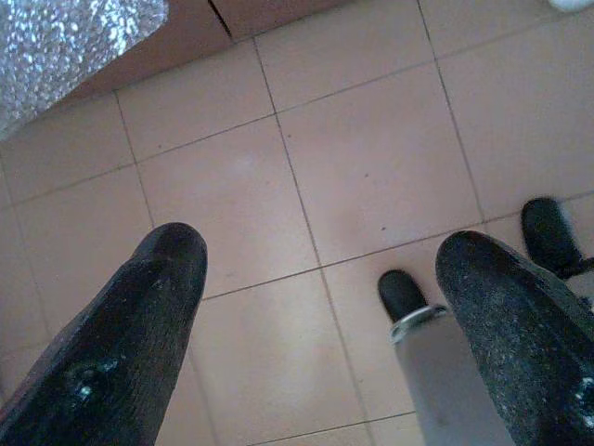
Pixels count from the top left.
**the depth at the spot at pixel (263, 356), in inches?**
About 28.4 inches.

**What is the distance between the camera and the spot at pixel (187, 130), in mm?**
About 719 millimetres.

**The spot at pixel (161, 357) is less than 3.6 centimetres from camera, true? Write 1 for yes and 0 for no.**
0

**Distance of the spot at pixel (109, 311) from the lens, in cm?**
About 6.5 centimetres.

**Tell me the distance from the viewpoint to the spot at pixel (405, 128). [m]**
About 0.649 metres.

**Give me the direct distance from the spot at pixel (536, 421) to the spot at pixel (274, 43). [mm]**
About 716 millimetres.

